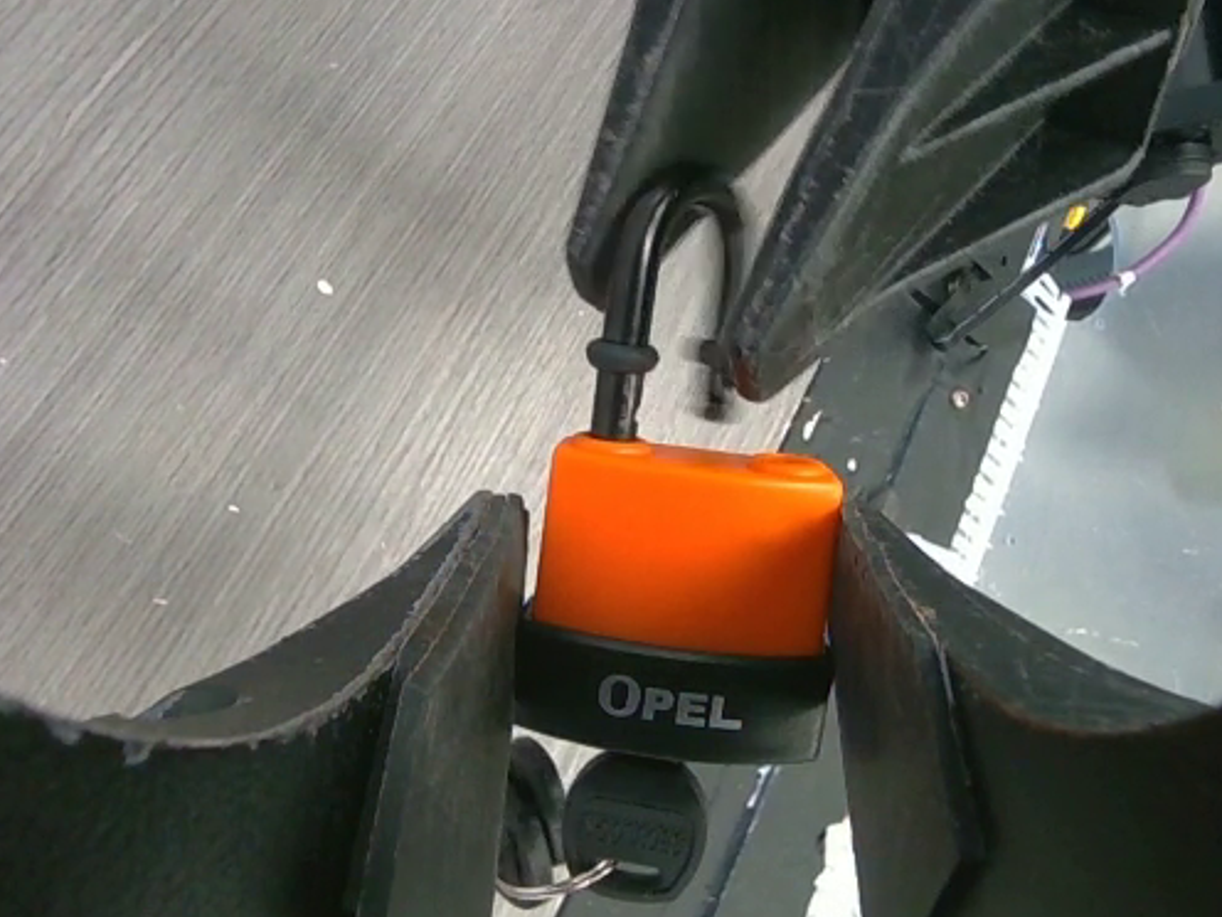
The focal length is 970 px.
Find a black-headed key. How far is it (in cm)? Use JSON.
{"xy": [624, 831], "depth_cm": 13.2}
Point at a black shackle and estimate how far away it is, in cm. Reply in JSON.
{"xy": [641, 287], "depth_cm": 13.7}
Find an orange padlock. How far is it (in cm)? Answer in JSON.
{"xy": [691, 546], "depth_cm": 13.0}
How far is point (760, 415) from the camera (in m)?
0.421
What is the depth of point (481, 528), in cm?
12.2
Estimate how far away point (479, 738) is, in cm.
10.6
